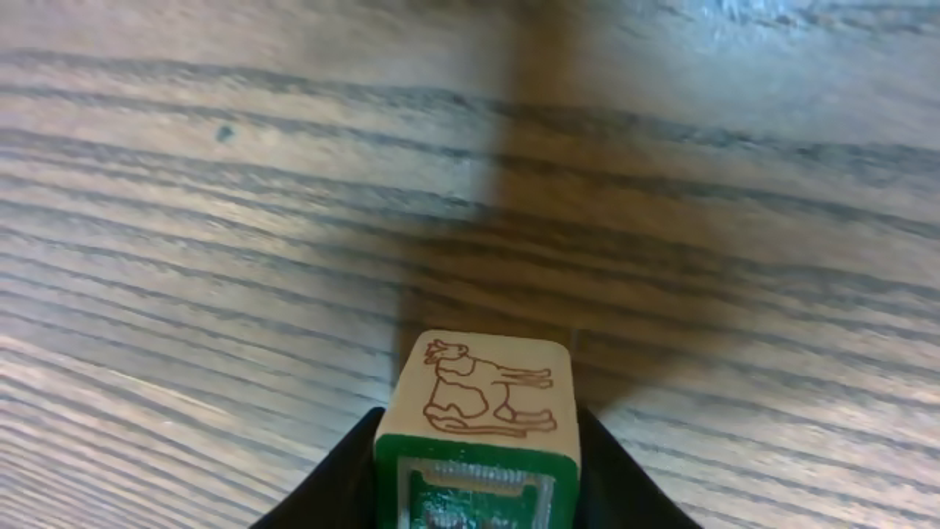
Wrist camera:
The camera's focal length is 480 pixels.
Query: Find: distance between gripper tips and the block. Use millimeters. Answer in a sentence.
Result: It's 26 mm.
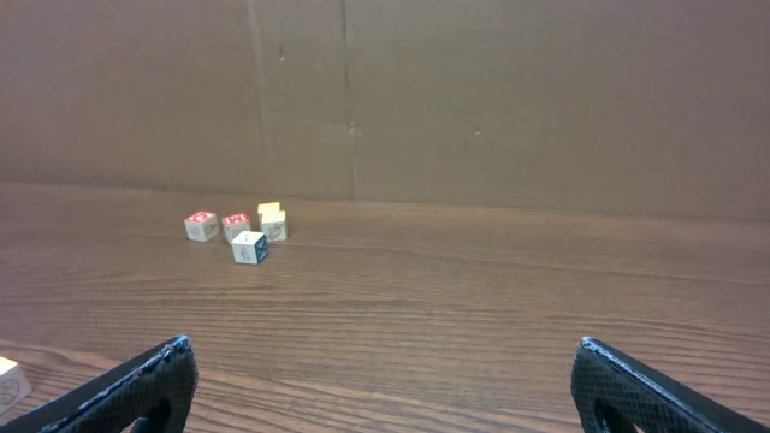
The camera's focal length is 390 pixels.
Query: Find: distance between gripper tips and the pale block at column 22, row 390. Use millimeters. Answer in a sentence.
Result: It's 372 mm.
